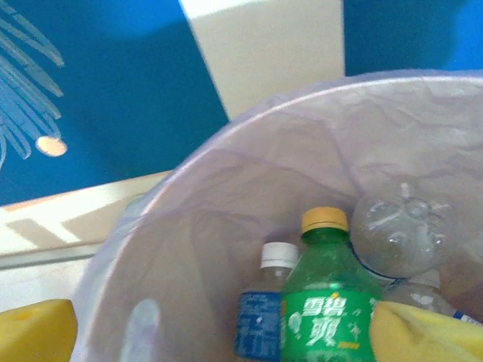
Would the gripper still be short of the green yellow-capped plastic bottle seen at (331, 295) after advancing 0.05 m in the direction it points? (yes/no)
Yes.
So is the plastic bag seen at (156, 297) left of the fingers, or right of them? Reply in plain English.
Left for the plastic bag.
Is the yellow ribbed cap located on the left relative to the gripper in this image? (yes/no)
No.
Along the gripper's pointing direction, would the yellow ribbed cap lie beyond a 0.16 m advance? (yes/no)
No.
How far should you strafe to line up with the white-capped bottle seen at (256, 345)? Reply in plain English.
I'd say 0.024 m to the right.
Is the closest approach of the TCP's axis to the green yellow-capped plastic bottle seen at (331, 295) within 0.035 m? (yes/no)
No.
How far does the hand need to go straight ahead to be even with the white-capped bottle seen at (256, 345)? Reply in plain English.
Something like 0.087 m.
